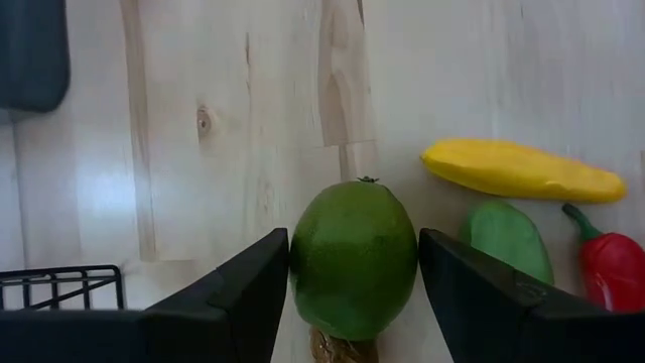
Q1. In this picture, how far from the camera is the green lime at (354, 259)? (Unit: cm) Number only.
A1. 9.6

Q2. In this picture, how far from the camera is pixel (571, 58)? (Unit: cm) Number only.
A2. 11.3

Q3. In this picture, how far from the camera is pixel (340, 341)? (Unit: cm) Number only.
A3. 12.7

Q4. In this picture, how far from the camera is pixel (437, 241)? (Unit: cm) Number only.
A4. 9.3

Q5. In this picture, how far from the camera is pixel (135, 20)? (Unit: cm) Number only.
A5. 17.5

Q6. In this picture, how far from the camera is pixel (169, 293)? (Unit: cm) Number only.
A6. 16.6

